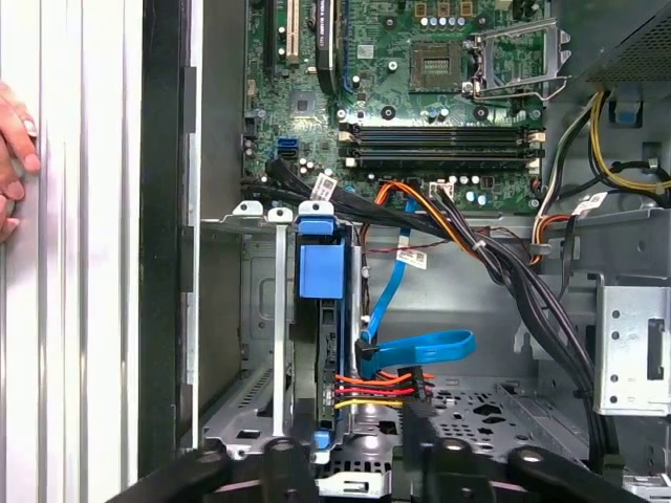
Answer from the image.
[request] What's farther from the viewpoint: point [168, 347] or point [245, 357]?
[reply] point [245, 357]
[request] Point [60, 335] vs point [627, 240], which is nearer the lens?
[reply] point [627, 240]
[request] How far from the camera would you say the green motherboard near [419, 115] is?
[reply] 0.343 m
[request] Which is farther away in this picture, point [47, 82] or point [149, 296]?
[reply] point [47, 82]
[request] Distance from point [74, 272] to the green motherboard near [419, 115]?
[reply] 0.341 m
[request] What's the camera depth reading for point [74, 272]?
[reply] 0.383 m
